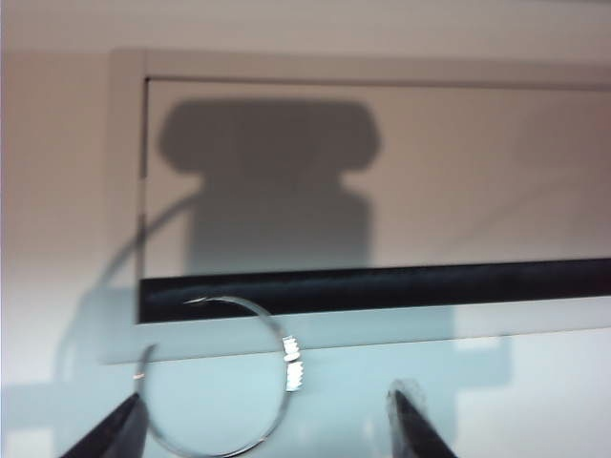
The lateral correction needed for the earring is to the left.
